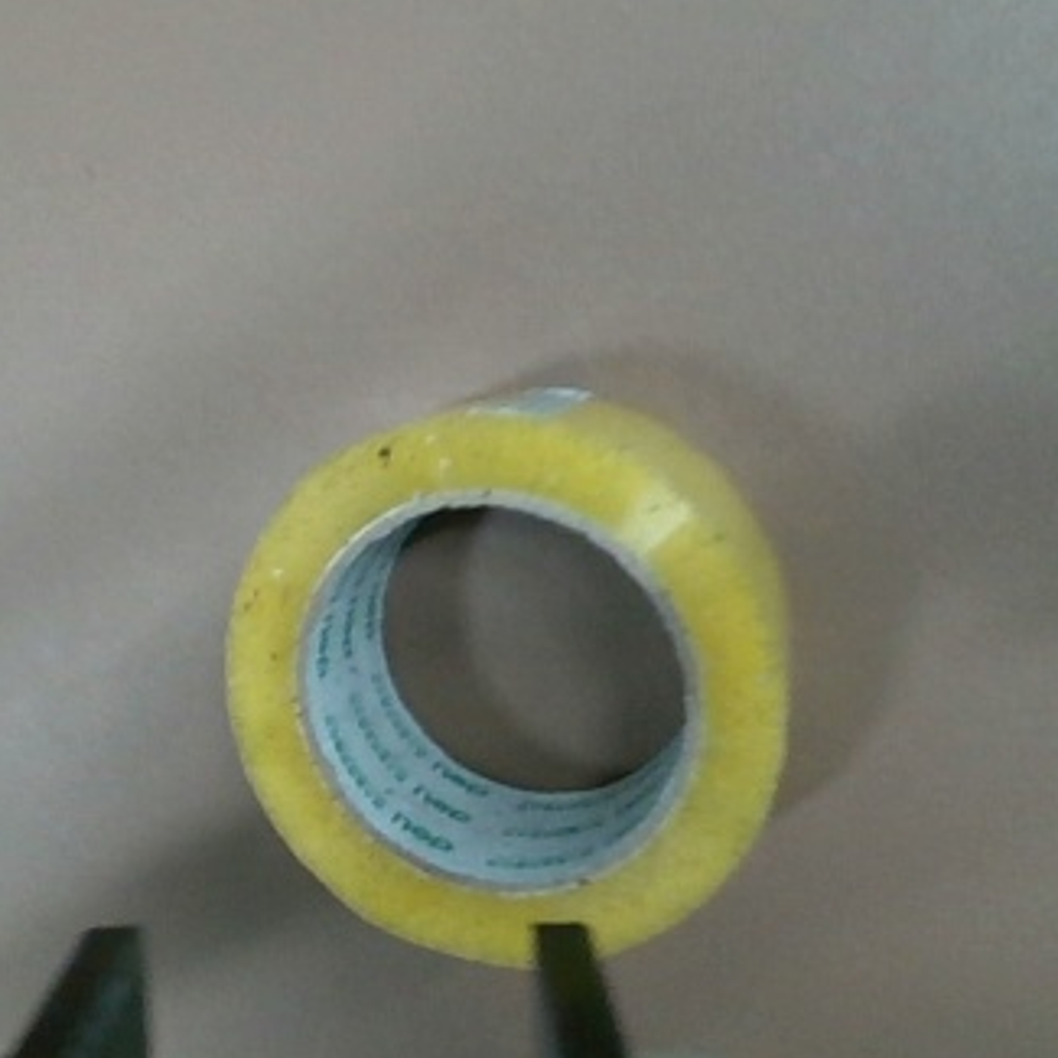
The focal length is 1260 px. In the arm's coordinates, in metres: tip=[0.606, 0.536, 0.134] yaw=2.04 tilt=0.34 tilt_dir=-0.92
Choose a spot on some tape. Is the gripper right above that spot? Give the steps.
Tape: at (454, 857)
Spot straight below the gripper: (545, 703)
Gap right in the image ~ -0.008 m
Gap up in the image ~ -0.018 m
Image right, in the arm's axes = (cos(yaw), sin(yaw)) = (cos(2.04), sin(2.04)) = (-0.452, 0.892)
Image up, in the arm's axes = (-sin(yaw), cos(yaw)) = (-0.892, -0.452)
Move = gap right * image right + gap up * image up = -0.008 * (-0.452, 0.892) + (-0.018) * (-0.892, -0.452) = (0.020, 0.001) m
Target = tip + move = (0.606, 0.536) + (0.020, 0.001) = (0.626, 0.537) m
Length of the move = sqrt(0.020**2 + 0.001**2) = 0.02002 m
Lined up (within 0.02 m)? 0.02002 >= 0.02, so no
